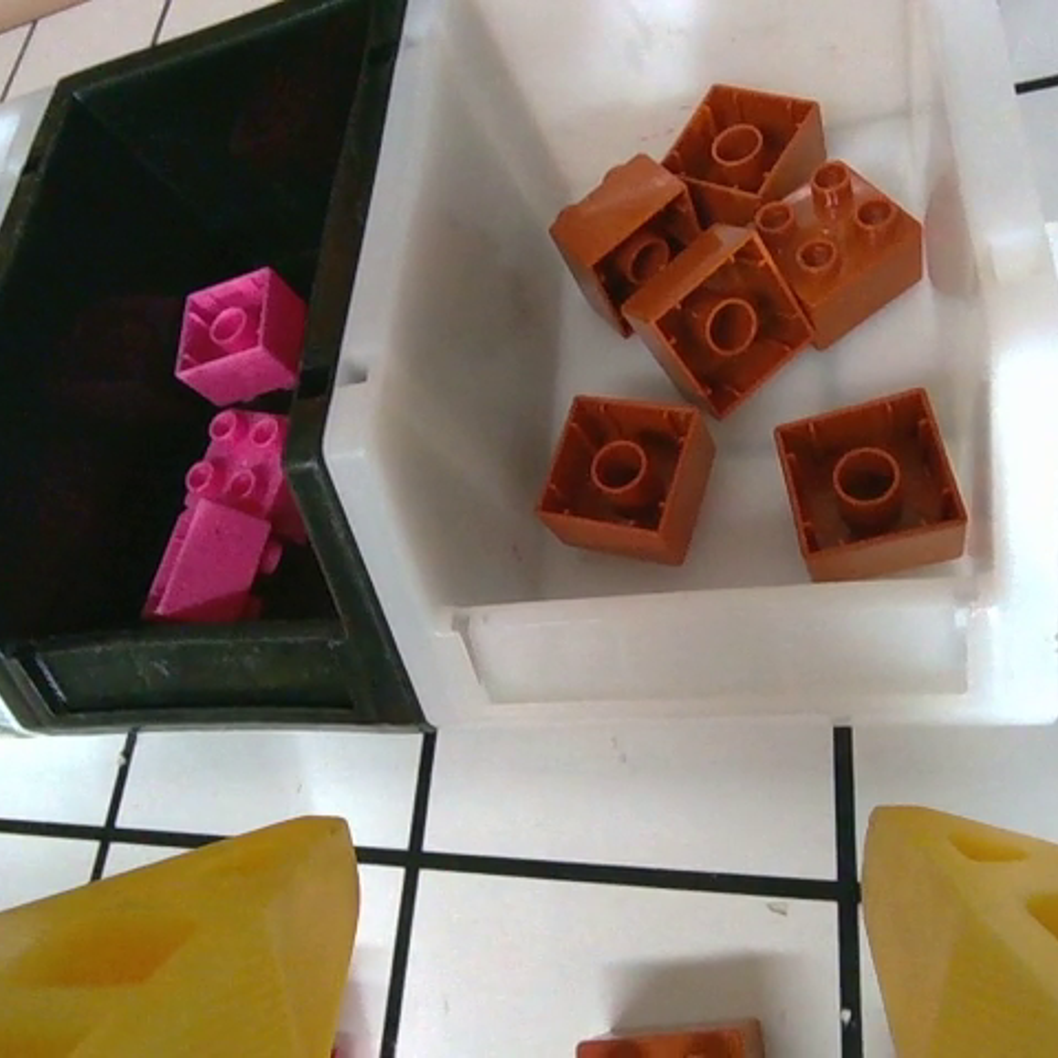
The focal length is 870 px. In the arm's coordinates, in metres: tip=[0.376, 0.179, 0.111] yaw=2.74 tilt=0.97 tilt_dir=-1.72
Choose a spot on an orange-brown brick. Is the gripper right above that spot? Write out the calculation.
Orange-brown brick: at (847, 252)
Where the gripper would land: (773, 910)
Gap right in the image ~ 0.038 m
Gap up in the image ~ 0.138 m
Image right, in the arm's axes = (cos(yaw), sin(yaw)) = (cos(2.74), sin(2.74)) = (-0.920, 0.391)
Image up, in the arm's axes = (-sin(yaw), cos(yaw)) = (-0.391, -0.920)
Move = gap right * image right + gap up * image up = 0.038 * (-0.920, 0.391) + 0.138 * (-0.391, -0.920) = (-0.089, -0.112) m
Target = tip + move = (0.376, 0.179) + (-0.089, -0.112) = (0.287, 0.067) m
Length of the move = sqrt((-0.089)**2 + (-0.112)**2) = 0.143 m
Lined up (within 0.02 m)? 0.143 >= 0.02, so no
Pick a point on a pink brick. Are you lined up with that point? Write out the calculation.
Pink brick: at (241, 474)
Where the gripper would land: (773, 910)
Gap right in the image ~ -0.127 m
Gap up in the image ~ 0.113 m
Image right, in the arm's axes = (cos(yaw), sin(yaw)) = (cos(2.74), sin(2.74)) = (-0.920, 0.391)
Image up, in the arm's axes = (-sin(yaw), cos(yaw)) = (-0.391, -0.920)
Move = gap right * image right + gap up * image up = -0.127 * (-0.920, 0.391) + 0.113 * (-0.391, -0.920) = (0.073, -0.154) m
Target = tip + move = (0.376, 0.179) + (0.073, -0.154) = (0.449, 0.025) m
Length of the move = sqrt(0.073**2 + (-0.154)**2) = 0.170 m
Lined up (within 0.02 m)? 0.170 >= 0.02, so no
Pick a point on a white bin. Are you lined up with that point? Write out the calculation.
White bin: at (521, 98)
Where the gripper would land: (773, 910)
Gap right in the image ~ -0.035 m
Gap up in the image ~ 0.197 m
Image right, in the arm's axes = (cos(yaw), sin(yaw)) = (cos(2.74), sin(2.74)) = (-0.920, 0.391)
Image up, in the arm's axes = (-sin(yaw), cos(yaw)) = (-0.391, -0.920)
Move = gap right * image right + gap up * image up = -0.035 * (-0.920, 0.391) + 0.197 * (-0.391, -0.920) = (-0.045, -0.195) m
Target = tip + move = (0.376, 0.179) + (-0.045, -0.195) = (0.331, -0.016) m
Length of the move = sqrt((-0.045)**2 + (-0.195)**2) = 0.200 m
Lined up (within 0.02 m)? 0.200 >= 0.02, so no
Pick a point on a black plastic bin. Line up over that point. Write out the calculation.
Black plastic bin: at (201, 159)
Where the gripper would land: (773, 910)
Gap right in the image ~ -0.138 m
Gap up in the image ~ 0.211 m
Image right, in the arm's axes = (cos(yaw), sin(yaw)) = (cos(2.74), sin(2.74)) = (-0.920, 0.391)
Image up, in the arm's axes = (-sin(yaw), cos(yaw)) = (-0.391, -0.920)
Move = gap right * image right + gap up * image up = -0.138 * (-0.920, 0.391) + 0.211 * (-0.391, -0.920) = (0.044, -0.248) m
Target = tip + move = (0.376, 0.179) + (0.044, -0.248) = (0.420, -0.069) m
Length of the move = sqrt(0.044**2 + (-0.248)**2) = 0.252 m
Lined up before the move (within 0.02 m)? 0.252 >= 0.02, so no
